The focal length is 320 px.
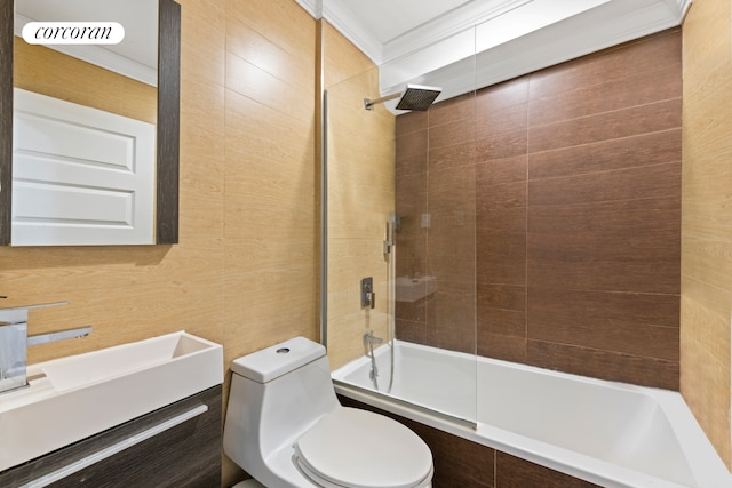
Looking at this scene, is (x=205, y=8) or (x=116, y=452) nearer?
(x=116, y=452)

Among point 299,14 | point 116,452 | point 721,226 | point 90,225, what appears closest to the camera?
point 116,452

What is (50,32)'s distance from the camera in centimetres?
87

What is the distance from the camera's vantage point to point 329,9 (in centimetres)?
173

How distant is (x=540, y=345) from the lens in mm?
1889

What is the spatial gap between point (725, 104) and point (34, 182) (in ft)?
7.36

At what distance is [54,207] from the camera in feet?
2.85

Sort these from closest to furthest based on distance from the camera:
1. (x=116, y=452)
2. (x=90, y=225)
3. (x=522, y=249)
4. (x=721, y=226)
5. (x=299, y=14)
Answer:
(x=116, y=452) < (x=90, y=225) < (x=721, y=226) < (x=299, y=14) < (x=522, y=249)

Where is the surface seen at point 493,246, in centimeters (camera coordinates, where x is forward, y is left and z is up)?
(203, -82, -1)

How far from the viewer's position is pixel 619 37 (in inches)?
65.1

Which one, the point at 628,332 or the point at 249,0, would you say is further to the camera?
the point at 628,332

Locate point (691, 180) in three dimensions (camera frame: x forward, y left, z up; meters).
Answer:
(1.44, -1.48, 0.29)

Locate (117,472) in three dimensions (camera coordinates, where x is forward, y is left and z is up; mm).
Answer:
(799, 627, -577)

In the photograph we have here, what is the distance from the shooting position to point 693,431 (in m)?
1.32

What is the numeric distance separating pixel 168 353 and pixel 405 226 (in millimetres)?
1267

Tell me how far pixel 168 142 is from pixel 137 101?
0.47 ft

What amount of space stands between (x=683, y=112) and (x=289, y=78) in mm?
1929

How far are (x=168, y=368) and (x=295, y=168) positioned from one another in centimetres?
107

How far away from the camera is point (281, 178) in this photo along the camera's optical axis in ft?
5.12

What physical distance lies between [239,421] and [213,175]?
0.98 metres

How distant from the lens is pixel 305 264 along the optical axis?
1721 millimetres

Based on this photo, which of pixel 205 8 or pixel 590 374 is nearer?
pixel 205 8

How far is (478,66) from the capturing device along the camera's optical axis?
1.97m
